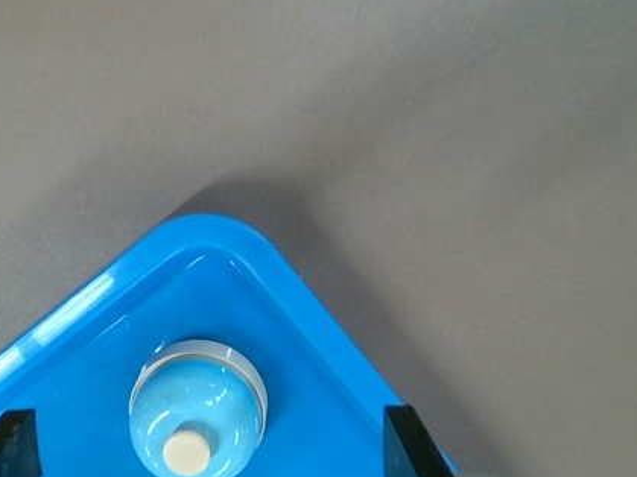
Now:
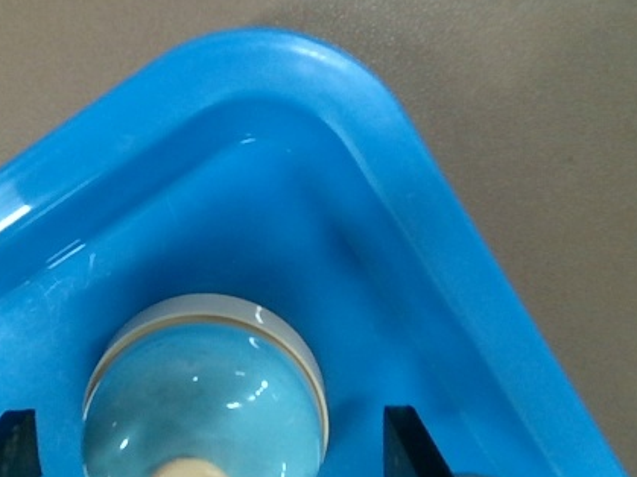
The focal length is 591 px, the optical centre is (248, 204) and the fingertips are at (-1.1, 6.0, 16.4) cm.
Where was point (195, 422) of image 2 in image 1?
[187, 412]
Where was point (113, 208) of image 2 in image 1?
[135, 299]
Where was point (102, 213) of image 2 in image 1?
[130, 303]
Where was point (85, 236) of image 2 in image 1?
[121, 314]
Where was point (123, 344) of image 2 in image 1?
[149, 371]
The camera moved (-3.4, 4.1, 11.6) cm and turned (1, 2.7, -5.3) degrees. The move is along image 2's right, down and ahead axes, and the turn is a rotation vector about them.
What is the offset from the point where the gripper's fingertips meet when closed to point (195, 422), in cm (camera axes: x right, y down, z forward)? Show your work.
Match in image 1: (187, 412)
Lens distortion: small
Corrected for the turn = (187, 412) rotated by (-1, -2.7, 5.3) degrees = (139, 417)
Parallax in x = 139 − 195 = -56 px
Pixels from centre = 139 − 248 = -109 px
Depth = (focal length × move right − pixels from centre × move ahead) / parallax = (591 × (-3.4) − (-109) × 11.6) / (-56) = (-2009.4 − (-1264.4)) / (-56) = -745 / (-56) = 13.3 cm
Right of the camera = (x − centre x) × depth / focal length = (195 − 248) × 13.3 / 591 = -1.2 cm
Down from the camera = (y − centre y) × depth / focal length = (422 − 204) × 13.3 / 591 = 4.9 cm
From the fingertips = (right, down, depth) − fingertips = (-1.2, 4.9, 13.3) − (-1.1, 6.0, 16.4) = (-0.1, -1.1, -3.1) cm
Between the fingers? maybe
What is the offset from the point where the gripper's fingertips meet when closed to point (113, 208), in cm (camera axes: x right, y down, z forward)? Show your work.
Match in image 1: (135, 299)
Lens distortion: small
Corrected for the turn = (135, 299) rotated by (-1, -2.7, 5.3) degrees = (97, 298)
Parallax in y = 298 − 208 = 90 px
Pixels from centre = 298 − 204 = 94 px
Depth = (focal length × move down − pixels from centre × move ahead) / parallax = (591 × 4.1 − 94 × 11.6) / 90 = (2423.1 − 1090.4) / 90 = 1332.7 / 90 = 14.8 cm
Right of the camera = (x − centre x) × depth / focal length = (113 − 248) × 14.8 / 591 = -3.4 cm
Down from the camera = (y − centre y) × depth / focal length = (208 − 204) × 14.8 / 591 = 0.1 cm
From the fingertips = (right, down, depth) − fingertips = (-3.4, 0.1, 14.8) − (-1.1, 6.0, 16.4) = (-2.3, -5.9, -1.6) cm
Between the fingers? no
